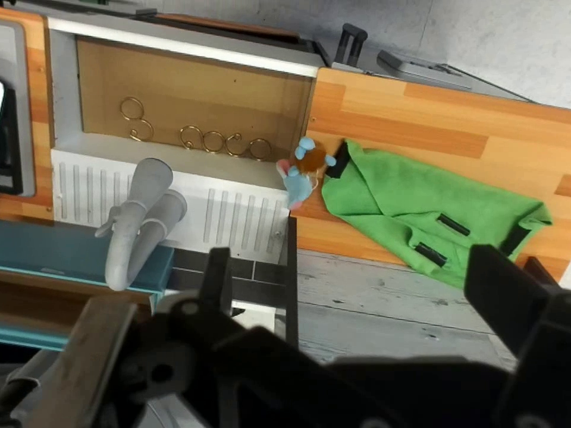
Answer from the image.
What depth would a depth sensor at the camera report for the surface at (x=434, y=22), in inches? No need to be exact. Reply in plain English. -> Estimated at 38 inches.
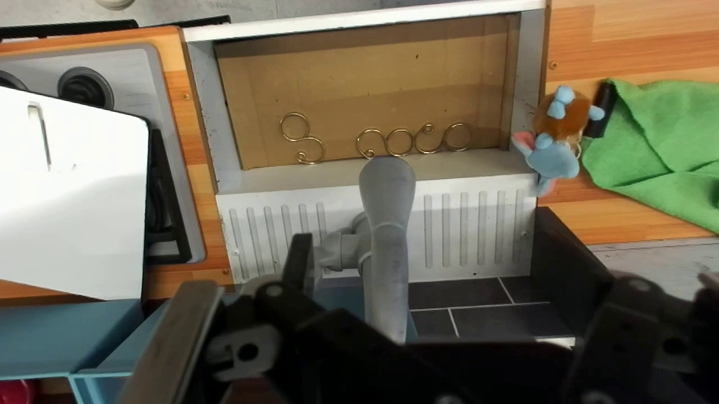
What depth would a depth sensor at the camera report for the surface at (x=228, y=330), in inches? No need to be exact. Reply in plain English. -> Estimated at 4 inches.
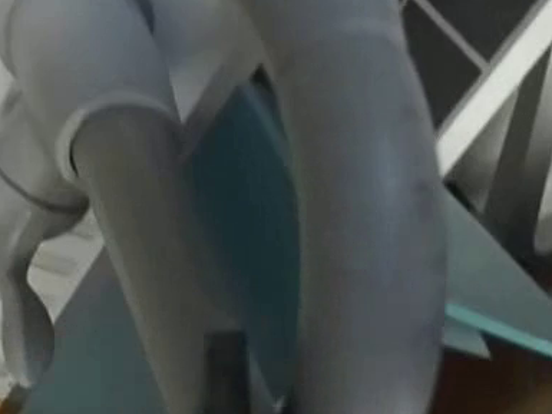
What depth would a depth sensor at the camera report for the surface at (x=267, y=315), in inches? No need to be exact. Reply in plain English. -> Estimated at 9 inches.
